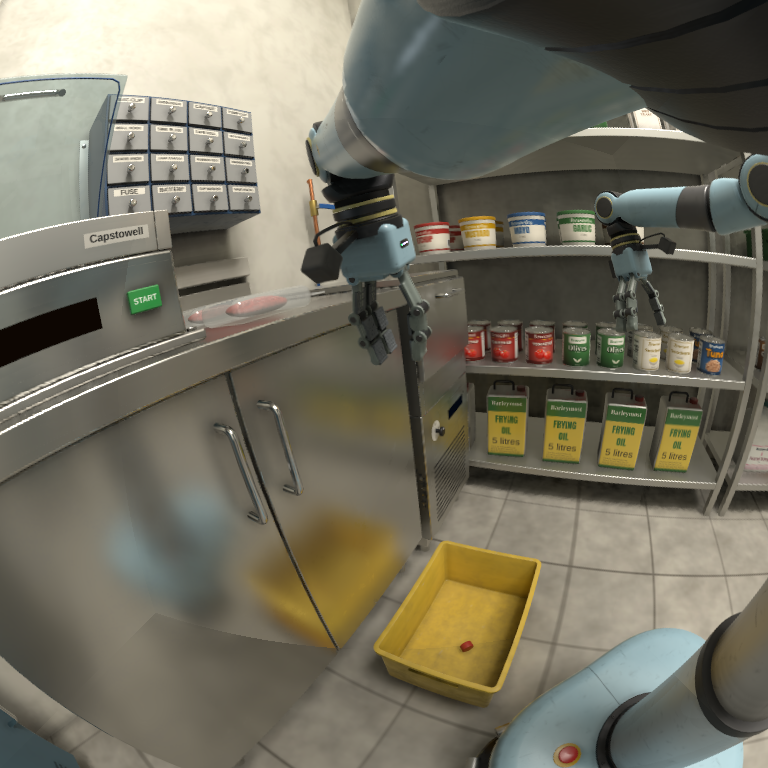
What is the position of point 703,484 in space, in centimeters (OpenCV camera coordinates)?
(118.2, 37.2, 81.4)

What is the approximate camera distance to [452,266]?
5.005 ft

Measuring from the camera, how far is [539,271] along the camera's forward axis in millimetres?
1327

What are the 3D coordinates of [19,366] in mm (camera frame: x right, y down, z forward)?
(-343, -16, 184)

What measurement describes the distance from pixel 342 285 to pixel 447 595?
0.95 metres

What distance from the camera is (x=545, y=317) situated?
1.39 m

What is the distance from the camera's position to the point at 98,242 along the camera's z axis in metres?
0.24

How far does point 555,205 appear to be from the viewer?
1.18m

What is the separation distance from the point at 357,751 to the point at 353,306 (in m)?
0.93

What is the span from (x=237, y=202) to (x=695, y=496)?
1.94 m

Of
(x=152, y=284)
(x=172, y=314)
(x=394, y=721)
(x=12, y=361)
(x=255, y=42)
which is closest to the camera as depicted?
(x=12, y=361)

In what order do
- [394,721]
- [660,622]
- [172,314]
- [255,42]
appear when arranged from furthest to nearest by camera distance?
1. [255,42]
2. [660,622]
3. [394,721]
4. [172,314]

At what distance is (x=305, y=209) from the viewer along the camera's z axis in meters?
1.16

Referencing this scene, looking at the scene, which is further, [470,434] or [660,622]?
[470,434]

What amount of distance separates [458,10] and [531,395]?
168.0cm

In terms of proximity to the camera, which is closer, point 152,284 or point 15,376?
point 15,376

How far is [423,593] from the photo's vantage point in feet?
2.60

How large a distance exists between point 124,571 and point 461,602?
2.962 ft

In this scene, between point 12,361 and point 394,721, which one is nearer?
point 12,361

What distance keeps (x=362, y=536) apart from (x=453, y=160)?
0.71m

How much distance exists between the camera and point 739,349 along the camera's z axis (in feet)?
2.96

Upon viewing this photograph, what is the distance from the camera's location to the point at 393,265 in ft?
0.99

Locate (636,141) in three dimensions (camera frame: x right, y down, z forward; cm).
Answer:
(77.9, -74.8, 64.1)
